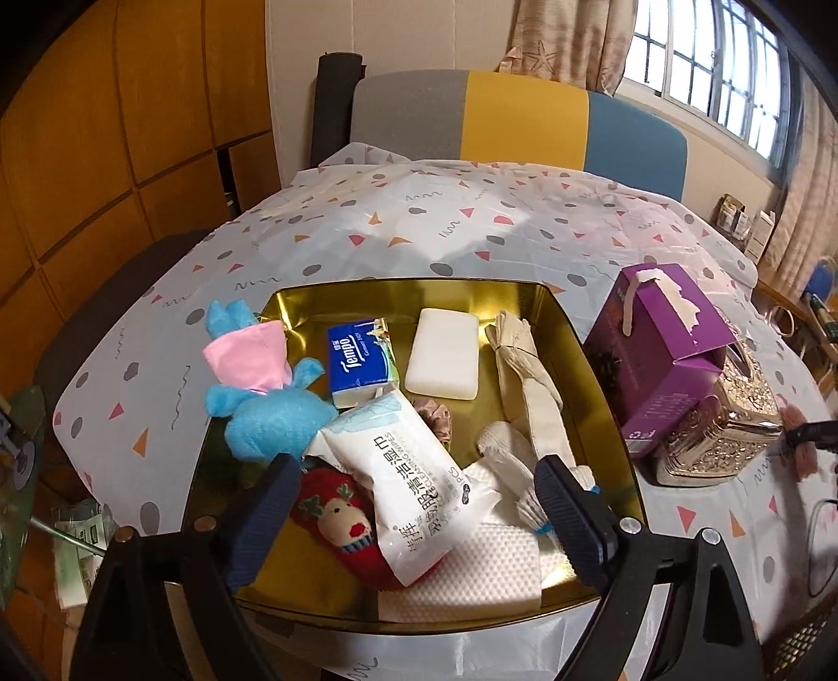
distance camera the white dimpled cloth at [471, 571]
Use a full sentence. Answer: The distance between the lens and the white dimpled cloth at [471, 571] is 15.9 cm.
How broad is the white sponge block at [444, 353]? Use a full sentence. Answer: Width-wise, the white sponge block at [444, 353] comes in at 5.7 cm.
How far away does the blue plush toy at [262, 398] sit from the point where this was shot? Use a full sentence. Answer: In camera coordinates, the blue plush toy at [262, 398] has a depth of 19.3 cm.
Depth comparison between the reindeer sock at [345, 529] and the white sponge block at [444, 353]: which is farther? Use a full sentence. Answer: Depth comparison of the reindeer sock at [345, 529] and the white sponge block at [444, 353]: the farther is the white sponge block.
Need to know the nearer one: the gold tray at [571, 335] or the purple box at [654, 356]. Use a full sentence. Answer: Depth-wise, of the gold tray at [571, 335] and the purple box at [654, 356], the nearer is the purple box.
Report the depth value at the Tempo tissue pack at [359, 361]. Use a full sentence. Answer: The depth of the Tempo tissue pack at [359, 361] is 25.3 cm.
